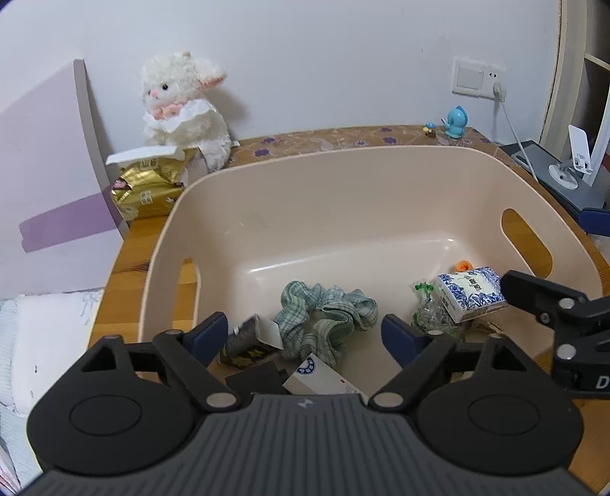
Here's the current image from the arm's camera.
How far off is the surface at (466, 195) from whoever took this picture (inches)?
10.5 in

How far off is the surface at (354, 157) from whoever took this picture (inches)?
9.6 in

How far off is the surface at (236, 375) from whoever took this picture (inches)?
7.4 in

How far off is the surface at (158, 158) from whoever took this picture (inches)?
14.5 in

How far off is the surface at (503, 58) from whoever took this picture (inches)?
18.0 in

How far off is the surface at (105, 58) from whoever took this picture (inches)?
14.3 in

